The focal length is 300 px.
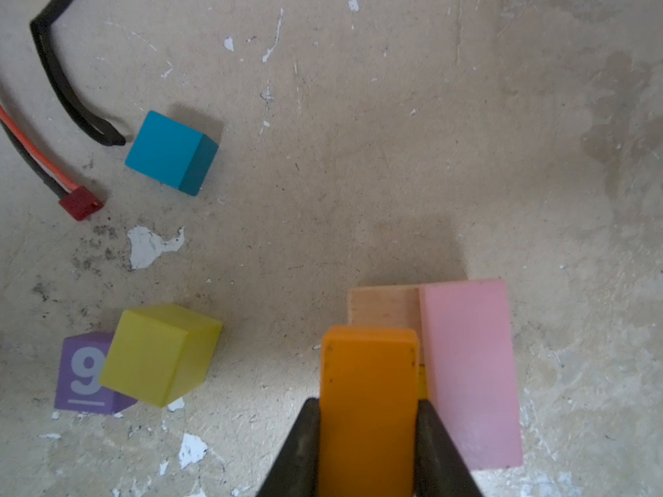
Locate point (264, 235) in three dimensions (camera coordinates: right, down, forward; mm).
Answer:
(-33, -7, 161)

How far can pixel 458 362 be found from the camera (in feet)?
0.331

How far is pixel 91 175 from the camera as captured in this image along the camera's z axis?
17.7 centimetres

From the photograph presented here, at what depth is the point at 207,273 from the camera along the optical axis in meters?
0.164

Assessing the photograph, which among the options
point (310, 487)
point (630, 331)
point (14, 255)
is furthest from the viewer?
point (14, 255)

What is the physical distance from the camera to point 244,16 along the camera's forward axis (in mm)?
173

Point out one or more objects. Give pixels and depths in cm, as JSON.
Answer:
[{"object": "tan block", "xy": [381, 306], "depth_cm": 12.1}, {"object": "pink block", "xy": [468, 368], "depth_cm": 10.0}, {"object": "orange block", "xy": [369, 368], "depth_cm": 8.6}]

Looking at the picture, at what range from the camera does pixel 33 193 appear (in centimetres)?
18.1

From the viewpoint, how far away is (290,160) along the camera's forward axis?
0.163 m

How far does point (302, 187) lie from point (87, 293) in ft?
0.401

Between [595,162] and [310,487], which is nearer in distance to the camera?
[310,487]

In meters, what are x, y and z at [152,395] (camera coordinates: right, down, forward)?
(-0.070, 0.055, 0.131)

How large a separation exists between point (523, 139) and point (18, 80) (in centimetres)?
27.7

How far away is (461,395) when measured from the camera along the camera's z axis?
0.100 metres

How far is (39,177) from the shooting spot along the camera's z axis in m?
0.181

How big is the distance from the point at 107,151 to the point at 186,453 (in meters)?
0.152

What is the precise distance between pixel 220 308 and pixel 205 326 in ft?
0.052

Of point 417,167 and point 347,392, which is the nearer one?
point 347,392
